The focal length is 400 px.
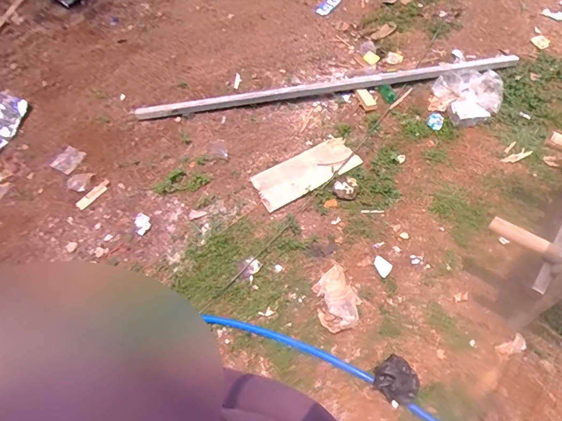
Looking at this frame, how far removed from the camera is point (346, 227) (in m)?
1.70

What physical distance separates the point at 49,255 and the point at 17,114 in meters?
0.81

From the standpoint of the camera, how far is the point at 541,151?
5.885ft

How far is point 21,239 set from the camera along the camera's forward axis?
74.37 inches

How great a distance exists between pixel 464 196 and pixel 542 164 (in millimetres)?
435

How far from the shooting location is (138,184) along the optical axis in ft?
6.39

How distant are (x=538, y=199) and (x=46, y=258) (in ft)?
6.98

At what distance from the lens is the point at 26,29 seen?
2.41m

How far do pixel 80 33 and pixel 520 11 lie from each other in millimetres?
2560

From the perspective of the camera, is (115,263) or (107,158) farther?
(107,158)

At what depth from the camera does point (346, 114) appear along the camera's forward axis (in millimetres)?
2061

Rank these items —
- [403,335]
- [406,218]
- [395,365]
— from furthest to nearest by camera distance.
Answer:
[406,218] → [403,335] → [395,365]

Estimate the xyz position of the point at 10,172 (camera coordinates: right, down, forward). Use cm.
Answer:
(-128.6, -18.6, 212.0)

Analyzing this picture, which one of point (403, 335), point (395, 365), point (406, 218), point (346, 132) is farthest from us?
point (346, 132)

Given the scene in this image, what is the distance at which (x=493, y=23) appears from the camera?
7.247 feet

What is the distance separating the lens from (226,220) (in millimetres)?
1810

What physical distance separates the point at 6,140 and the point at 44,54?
0.51 meters

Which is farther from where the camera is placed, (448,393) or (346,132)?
(346,132)

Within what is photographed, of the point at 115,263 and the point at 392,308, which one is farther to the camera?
the point at 115,263

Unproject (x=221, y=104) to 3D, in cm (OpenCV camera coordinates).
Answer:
(-29.9, -55.8, 214.8)

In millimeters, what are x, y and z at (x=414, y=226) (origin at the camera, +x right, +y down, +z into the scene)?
(565, 66, 1652)

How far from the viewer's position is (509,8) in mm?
2249

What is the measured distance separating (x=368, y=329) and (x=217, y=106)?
1363 millimetres
